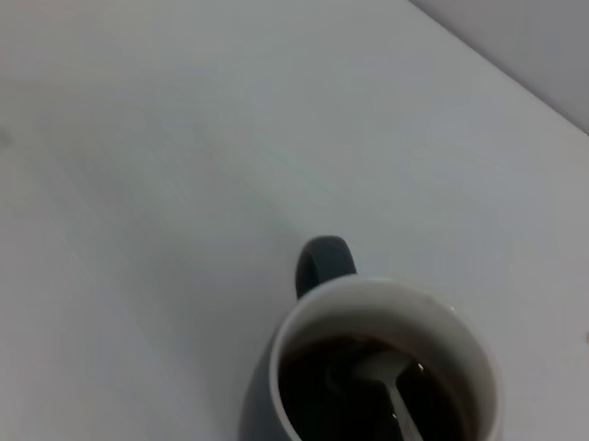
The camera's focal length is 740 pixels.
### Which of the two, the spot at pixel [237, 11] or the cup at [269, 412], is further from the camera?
The spot at pixel [237, 11]

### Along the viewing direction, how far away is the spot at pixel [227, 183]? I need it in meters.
Approximately 0.398 m

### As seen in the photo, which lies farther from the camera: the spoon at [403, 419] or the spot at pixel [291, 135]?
The spot at pixel [291, 135]

